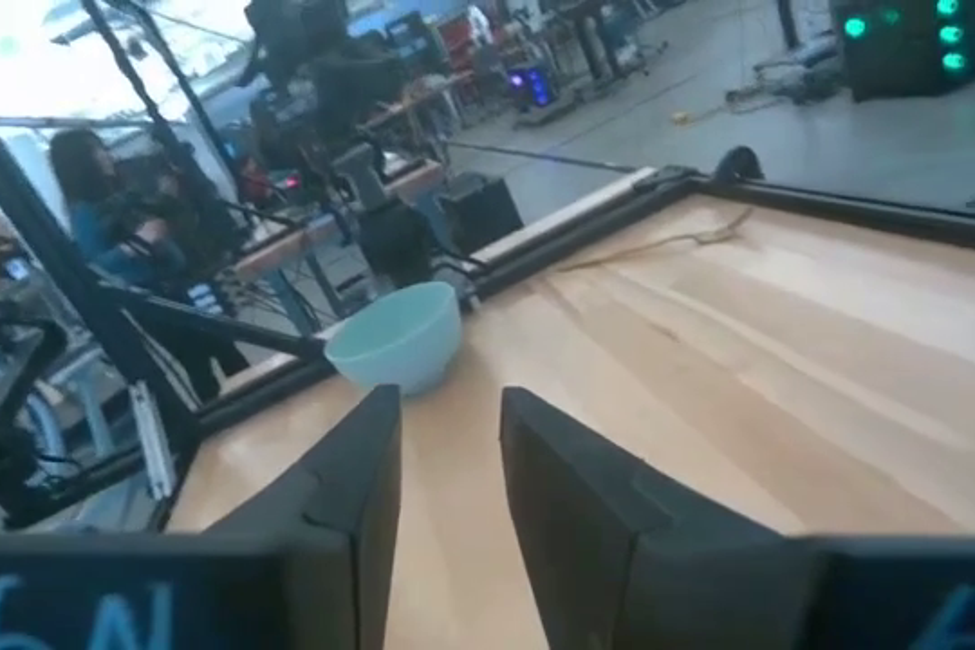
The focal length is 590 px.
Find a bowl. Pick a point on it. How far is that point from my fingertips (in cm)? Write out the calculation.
Where the fingertips would meet: at (459, 426), depth ≈ 10.9 cm
Bowl: at (372, 362), depth ≈ 56.3 cm
Ahead = object depth - fingertip depth = 56.3 - 10.9 = 45.4 cm
Right of the fingertips ≈ -3.8 cm
Down from the fingertips ≈ 1.6 cm
Distance = √(ahead² + right² + down²) = √(45.4² + (-3.8)² + 1.6²) = 45.6 cm
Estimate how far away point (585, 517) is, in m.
0.069
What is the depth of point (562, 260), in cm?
75.9
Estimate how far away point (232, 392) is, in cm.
83.0
